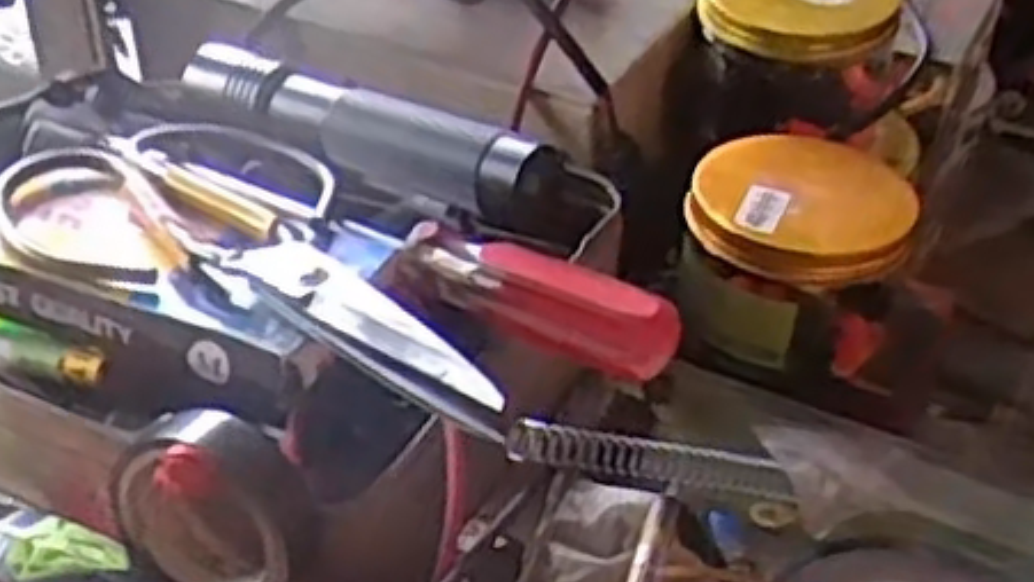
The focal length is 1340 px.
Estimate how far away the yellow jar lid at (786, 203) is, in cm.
49.8
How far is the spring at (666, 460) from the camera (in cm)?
42.4
